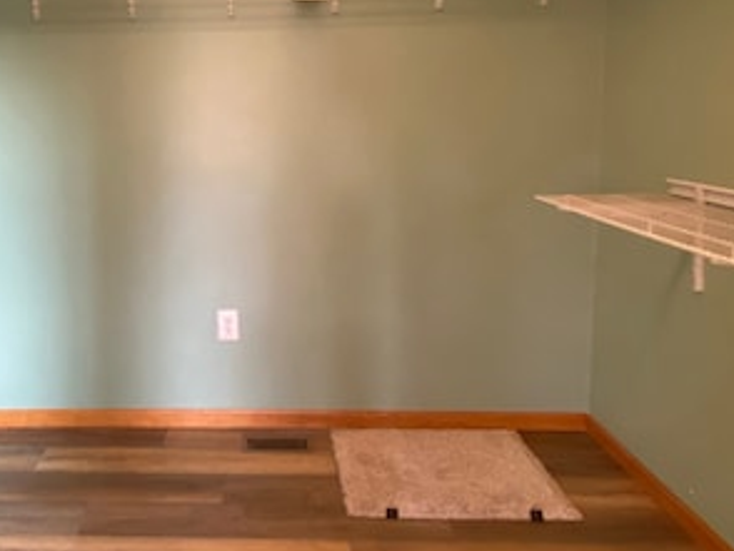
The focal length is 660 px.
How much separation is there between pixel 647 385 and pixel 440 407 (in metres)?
0.74

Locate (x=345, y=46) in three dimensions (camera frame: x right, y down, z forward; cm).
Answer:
(-9, -89, 250)

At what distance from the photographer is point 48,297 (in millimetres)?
2541

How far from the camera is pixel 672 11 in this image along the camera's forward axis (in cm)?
226

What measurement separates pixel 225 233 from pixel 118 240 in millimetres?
434

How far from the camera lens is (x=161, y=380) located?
107 inches

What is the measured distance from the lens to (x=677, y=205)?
86.0 inches

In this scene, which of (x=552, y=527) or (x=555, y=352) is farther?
(x=555, y=352)

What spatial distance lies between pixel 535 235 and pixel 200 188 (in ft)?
4.35

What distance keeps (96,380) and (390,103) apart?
164 centimetres

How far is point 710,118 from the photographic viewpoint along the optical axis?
2.15 meters

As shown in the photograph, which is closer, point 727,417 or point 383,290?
point 727,417

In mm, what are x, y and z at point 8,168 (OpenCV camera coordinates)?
(-1423, -417, 2385)

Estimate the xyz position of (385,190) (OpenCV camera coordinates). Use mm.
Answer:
(53, -344, 2659)

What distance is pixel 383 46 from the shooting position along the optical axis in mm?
2526

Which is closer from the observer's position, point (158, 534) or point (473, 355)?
point (158, 534)

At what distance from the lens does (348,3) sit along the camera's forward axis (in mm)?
2457

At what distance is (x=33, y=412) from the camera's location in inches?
104

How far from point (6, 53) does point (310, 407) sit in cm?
188

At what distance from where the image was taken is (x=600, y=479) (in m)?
2.69

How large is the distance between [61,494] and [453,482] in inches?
53.3
